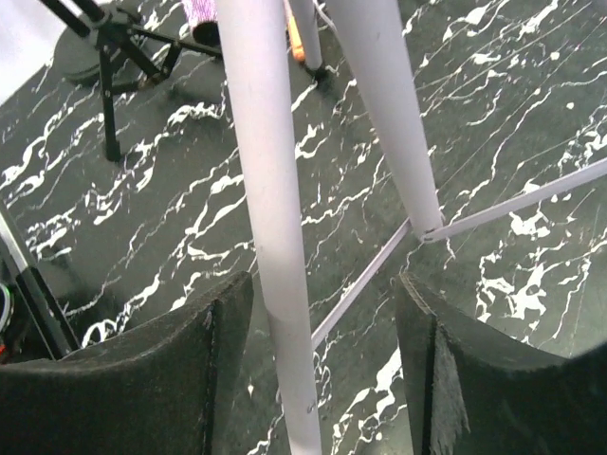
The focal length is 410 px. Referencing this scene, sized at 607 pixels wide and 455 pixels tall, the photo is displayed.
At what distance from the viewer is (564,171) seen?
0.894 ft

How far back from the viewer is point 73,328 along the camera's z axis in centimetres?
38.3

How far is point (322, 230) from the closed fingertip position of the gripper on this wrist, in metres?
0.178

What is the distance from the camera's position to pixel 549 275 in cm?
25.3

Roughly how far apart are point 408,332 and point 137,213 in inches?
13.78

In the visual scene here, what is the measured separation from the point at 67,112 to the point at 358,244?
1.306 feet

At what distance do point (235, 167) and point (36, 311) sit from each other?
0.232 metres

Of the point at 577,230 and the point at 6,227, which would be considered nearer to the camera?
the point at 577,230

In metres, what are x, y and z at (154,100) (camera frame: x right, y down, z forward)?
(-0.158, -0.136, 0.457)

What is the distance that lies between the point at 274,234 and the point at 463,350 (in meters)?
0.056

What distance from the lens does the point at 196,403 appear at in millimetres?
90

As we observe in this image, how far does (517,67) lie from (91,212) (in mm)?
414

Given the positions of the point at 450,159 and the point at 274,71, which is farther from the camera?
the point at 450,159

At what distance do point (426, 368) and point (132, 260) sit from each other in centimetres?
35.0

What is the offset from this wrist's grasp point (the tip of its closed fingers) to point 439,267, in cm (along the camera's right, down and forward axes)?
(8.9, 0.9, 13.3)

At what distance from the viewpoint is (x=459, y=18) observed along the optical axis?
0.352 m

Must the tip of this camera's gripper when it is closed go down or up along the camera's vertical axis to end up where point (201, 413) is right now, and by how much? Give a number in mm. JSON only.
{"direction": "down", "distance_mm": 22}

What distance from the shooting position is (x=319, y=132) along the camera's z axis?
36.2 centimetres

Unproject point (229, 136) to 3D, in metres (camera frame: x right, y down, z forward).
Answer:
(-0.068, -0.087, 0.399)

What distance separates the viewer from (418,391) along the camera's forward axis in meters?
0.095

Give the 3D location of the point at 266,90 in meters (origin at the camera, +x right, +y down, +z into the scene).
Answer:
(-0.008, -0.031, 0.095)

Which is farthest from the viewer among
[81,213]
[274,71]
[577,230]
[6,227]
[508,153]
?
[6,227]

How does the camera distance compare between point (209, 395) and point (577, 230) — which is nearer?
point (209, 395)

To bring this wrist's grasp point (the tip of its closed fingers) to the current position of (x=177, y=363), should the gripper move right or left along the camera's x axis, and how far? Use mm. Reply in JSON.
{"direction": "left", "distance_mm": 30}

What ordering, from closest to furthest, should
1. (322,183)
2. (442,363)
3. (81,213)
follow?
(442,363), (322,183), (81,213)

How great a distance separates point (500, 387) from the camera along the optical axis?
1.87 inches

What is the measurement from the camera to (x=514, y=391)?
0.045m
